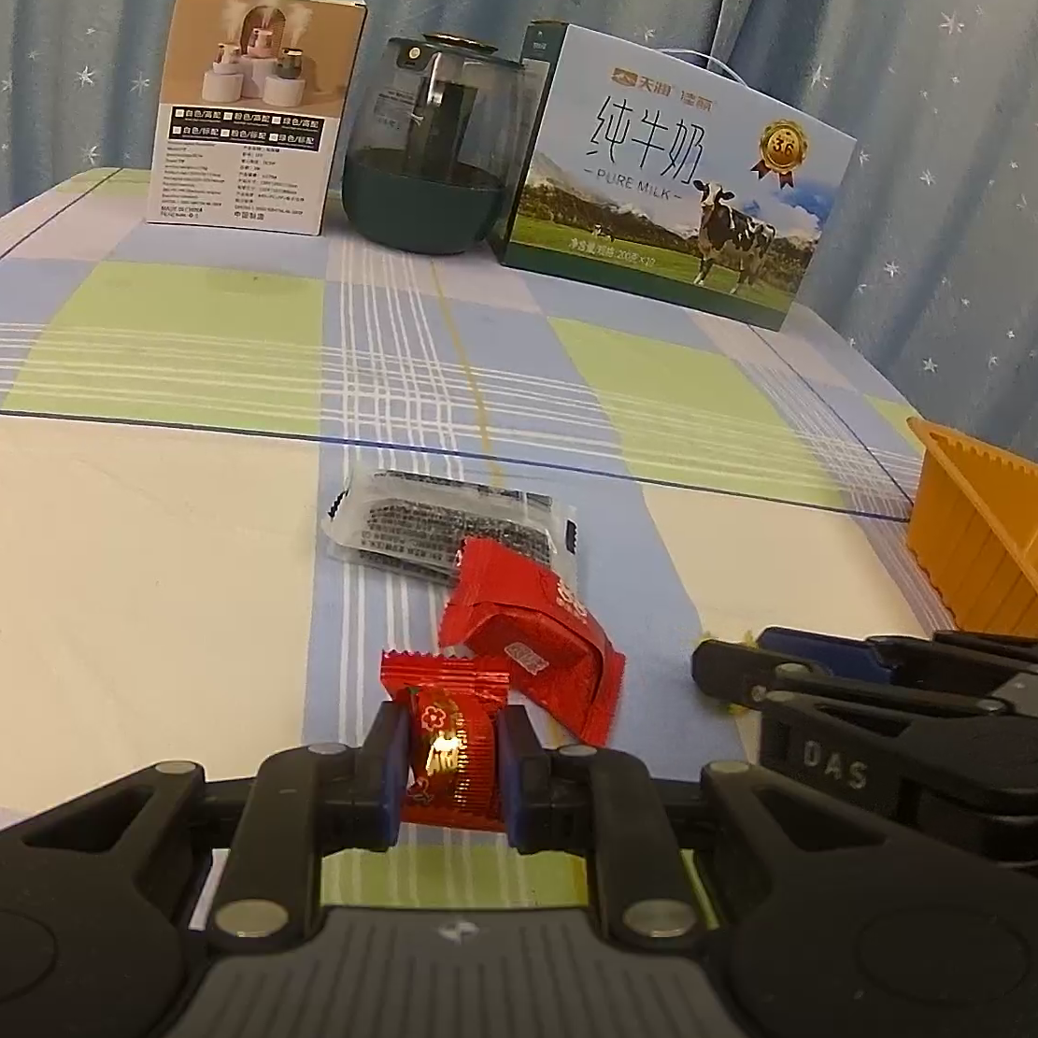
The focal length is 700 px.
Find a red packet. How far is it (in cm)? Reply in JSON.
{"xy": [532, 641], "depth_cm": 20.5}
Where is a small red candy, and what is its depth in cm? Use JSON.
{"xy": [445, 748], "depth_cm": 14.4}
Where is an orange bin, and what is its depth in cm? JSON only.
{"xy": [1036, 547], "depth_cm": 37.8}
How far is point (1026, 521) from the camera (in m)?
0.37
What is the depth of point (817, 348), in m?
0.58
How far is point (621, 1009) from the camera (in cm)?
4.8
